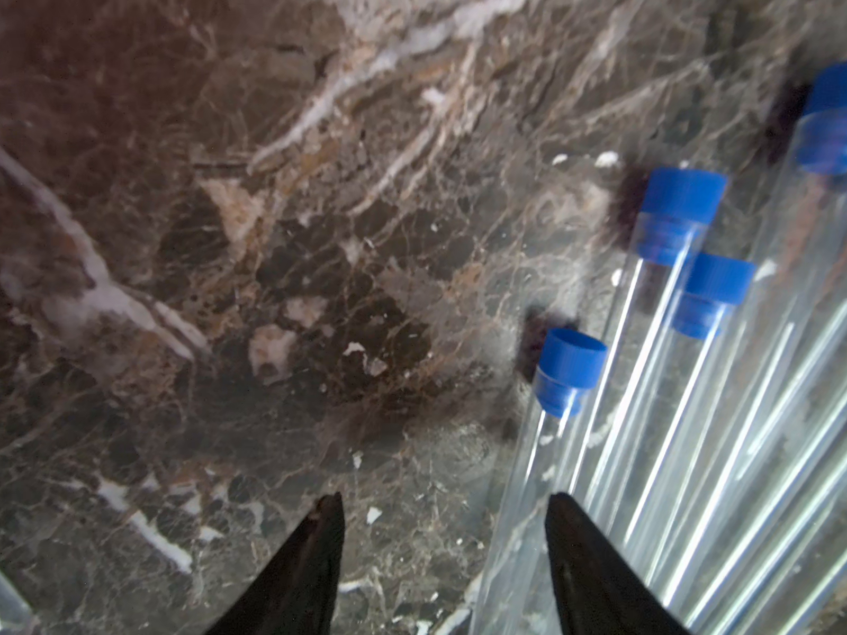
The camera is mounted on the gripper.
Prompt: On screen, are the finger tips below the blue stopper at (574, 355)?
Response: Yes.

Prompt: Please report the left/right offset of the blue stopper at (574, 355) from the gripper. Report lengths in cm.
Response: Around 3.4 centimeters to the right.

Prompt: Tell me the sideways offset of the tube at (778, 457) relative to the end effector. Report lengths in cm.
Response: About 11.1 centimeters to the right.

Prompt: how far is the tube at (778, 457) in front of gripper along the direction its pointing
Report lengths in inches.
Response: 0.8 inches along the approach axis.

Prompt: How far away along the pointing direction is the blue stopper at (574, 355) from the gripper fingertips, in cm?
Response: 1.3 centimeters more.

